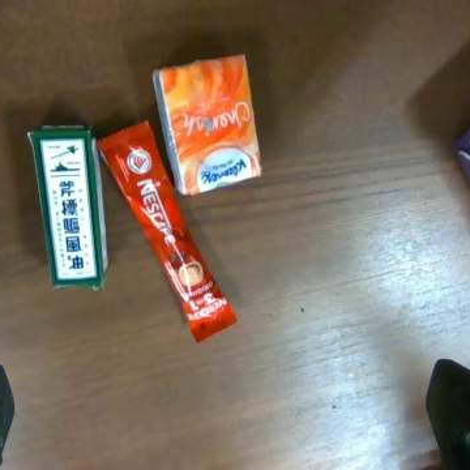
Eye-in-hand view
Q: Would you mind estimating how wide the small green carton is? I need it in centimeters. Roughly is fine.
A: ~3 cm
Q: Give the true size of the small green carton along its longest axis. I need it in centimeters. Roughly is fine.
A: ~9 cm
